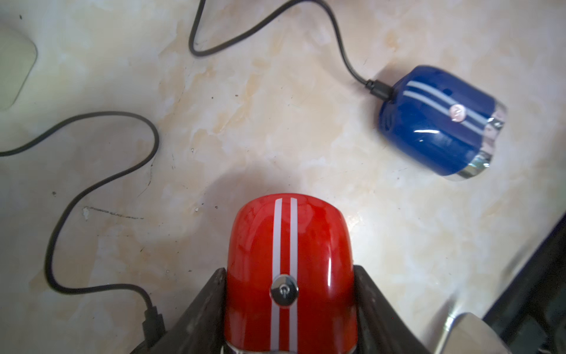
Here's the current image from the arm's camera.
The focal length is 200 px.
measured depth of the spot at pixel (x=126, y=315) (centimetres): 12.0
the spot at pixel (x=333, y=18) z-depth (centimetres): 14.9
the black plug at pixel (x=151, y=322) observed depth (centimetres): 10.7
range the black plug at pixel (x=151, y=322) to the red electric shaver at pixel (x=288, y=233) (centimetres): 9.5
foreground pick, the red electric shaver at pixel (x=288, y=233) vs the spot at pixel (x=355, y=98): red electric shaver at pixel (x=288, y=233)
